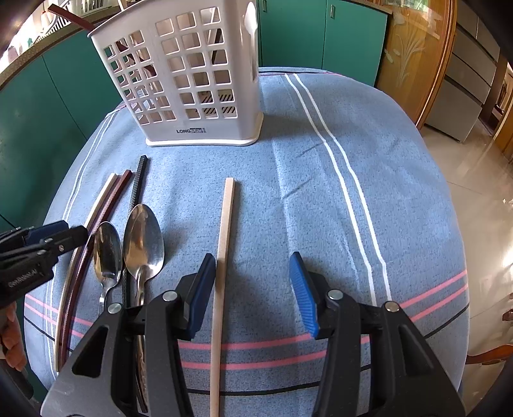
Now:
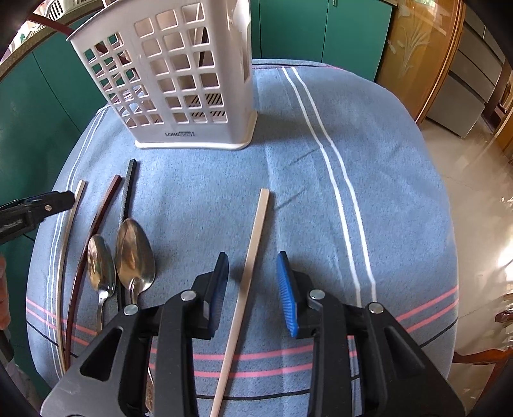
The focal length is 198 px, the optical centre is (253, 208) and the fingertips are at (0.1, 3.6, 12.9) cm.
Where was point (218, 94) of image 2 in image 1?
[230, 90]
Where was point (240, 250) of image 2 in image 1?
[251, 234]
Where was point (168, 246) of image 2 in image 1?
[178, 233]
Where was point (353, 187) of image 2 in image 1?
[357, 176]
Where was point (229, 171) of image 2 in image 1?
[239, 163]
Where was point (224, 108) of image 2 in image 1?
[235, 103]
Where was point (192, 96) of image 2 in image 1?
[205, 92]
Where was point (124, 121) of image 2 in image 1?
[137, 118]
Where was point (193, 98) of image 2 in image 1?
[206, 95]
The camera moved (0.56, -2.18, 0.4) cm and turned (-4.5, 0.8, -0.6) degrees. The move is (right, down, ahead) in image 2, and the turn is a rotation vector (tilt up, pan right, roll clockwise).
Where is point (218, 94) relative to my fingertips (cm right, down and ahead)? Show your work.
Same point in image 1: (230, 90)
Lens distortion: too large to triangulate
Depth ≈ 14.0 cm
Right of the camera ≈ -2.8 cm
Down from the camera ≈ -9.3 cm
From the fingertips = (right, down, depth) − fingertips = (-2.8, -9.3, 14.0) − (0.1, 3.6, 12.9) = (-2.9, -12.9, 1.1) cm
Would closing now pinch that exact spot? no
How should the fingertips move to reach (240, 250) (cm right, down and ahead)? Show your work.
Same point in image 1: (251, 234)
Lens distortion: small
Without the rotation = (251, 234) rotated by (4.5, -0.8, 0.6) degrees = (248, 218)
Parallax in y = 218 − 250 = -32 px
Pixels from centre = 218 − 208 = 10 px
Depth = (focal length × move down − pixels from centre × move ahead) / parallax = (198 × (-2.18) − 10 × 0.4) / (-32) = (-431.64 − 4) / (-32) = -435.64 / (-32) = 13.6 cm
Right of the camera = (x − centre x) × depth / focal length = (240 − 253) × 13.6 / 198 = -0.9 cm
Down from the camera = (y − centre y) × depth / focal length = (250 − 208) × 13.6 / 198 = 2.9 cm
From the fingertips = (right, down, depth) − fingertips = (-0.9, 2.9, 13.6) − (0.1, 3.6, 12.9) = (-1.0, -0.7, 0.7) cm
Would closing now pinch that exact spot? maybe
